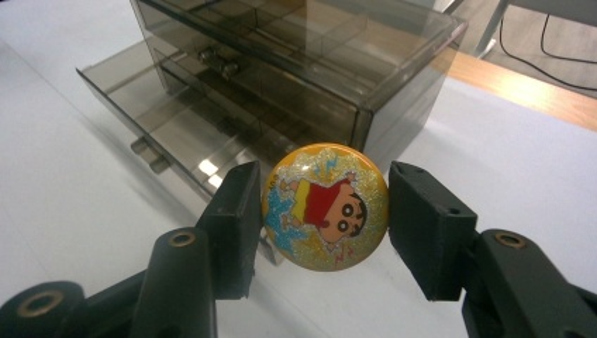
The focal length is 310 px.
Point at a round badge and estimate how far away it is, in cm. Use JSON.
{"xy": [324, 203], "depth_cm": 8.8}
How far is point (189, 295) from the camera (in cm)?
5.1
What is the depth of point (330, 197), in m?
0.088
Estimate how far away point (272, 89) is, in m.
0.192
